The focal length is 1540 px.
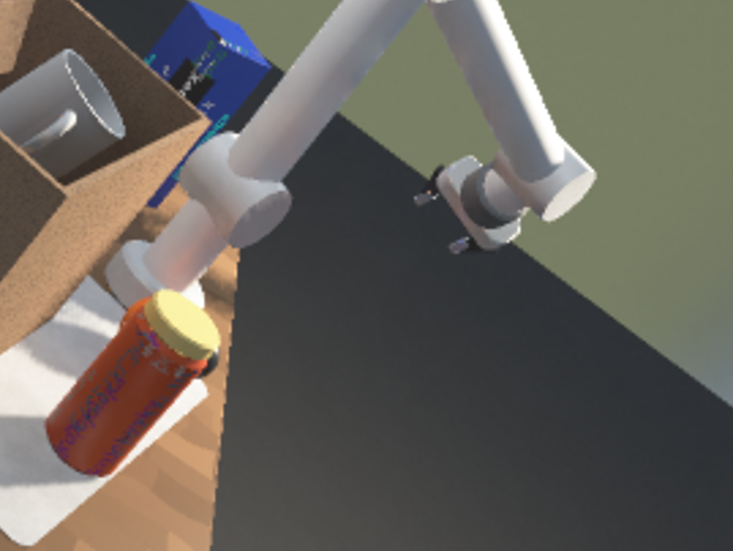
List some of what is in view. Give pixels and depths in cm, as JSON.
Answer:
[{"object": "mug", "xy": [58, 113], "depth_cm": 108.3}, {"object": "jar", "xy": [132, 383], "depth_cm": 107.7}]

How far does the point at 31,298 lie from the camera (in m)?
1.081

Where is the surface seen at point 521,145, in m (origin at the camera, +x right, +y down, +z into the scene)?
(0.147, -0.124, 1.490)

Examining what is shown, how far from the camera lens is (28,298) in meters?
1.070

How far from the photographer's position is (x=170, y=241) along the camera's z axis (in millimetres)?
1359

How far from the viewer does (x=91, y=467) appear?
1.107 meters

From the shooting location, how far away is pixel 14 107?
109.0 centimetres

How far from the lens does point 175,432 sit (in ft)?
4.135

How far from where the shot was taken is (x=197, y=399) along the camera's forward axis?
132.8 centimetres

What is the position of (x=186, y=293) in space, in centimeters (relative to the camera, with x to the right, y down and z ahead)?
(-16.3, 1.6, 138.9)

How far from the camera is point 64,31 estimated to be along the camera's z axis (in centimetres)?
119.0
